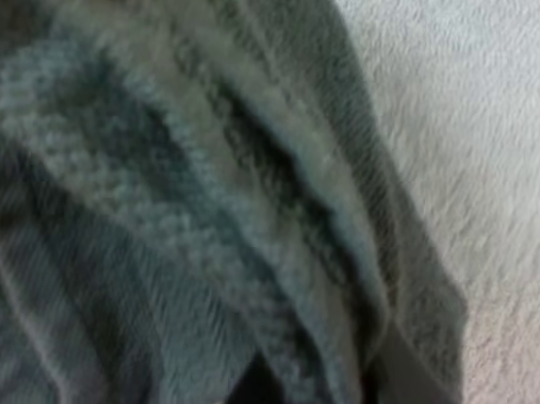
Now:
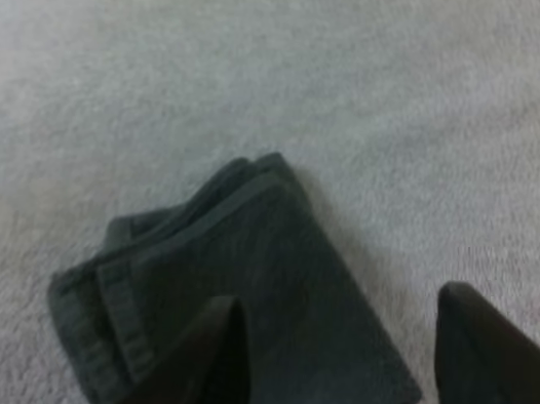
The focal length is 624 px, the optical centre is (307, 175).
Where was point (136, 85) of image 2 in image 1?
out of view
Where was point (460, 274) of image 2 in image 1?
[505, 152]
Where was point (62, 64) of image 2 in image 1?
out of view
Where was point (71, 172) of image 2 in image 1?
out of view
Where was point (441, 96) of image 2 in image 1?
out of view
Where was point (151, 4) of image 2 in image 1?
out of view
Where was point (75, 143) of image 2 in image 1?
out of view
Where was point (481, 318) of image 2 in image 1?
on the gripper
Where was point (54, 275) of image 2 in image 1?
out of view
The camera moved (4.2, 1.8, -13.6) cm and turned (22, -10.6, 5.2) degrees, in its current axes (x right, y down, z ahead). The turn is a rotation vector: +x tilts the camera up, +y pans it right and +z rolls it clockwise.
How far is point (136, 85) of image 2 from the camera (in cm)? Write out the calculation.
Match in image 1: out of view, so can't triangulate
Depth by eye: about 40.5 cm
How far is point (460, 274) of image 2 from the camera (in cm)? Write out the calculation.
Match in image 1: (505, 152)
Lens distortion: small
With the camera's turn undone = (505, 152) rotated by (-22, 10.6, -5.2) degrees = (668, 383)
Parallax in x = 668 - 460 = 208 px
Pixels from centre = 668 - 307 = 361 px
Depth = (focal length * move right - pixels from centre * move ahead) / parallax = (624 * 4.2 - 361 * (-13.6)) / 208 = (2620.8 - (-4909.6)) / 208 = 7530.4 / 208 = 36.2 cm
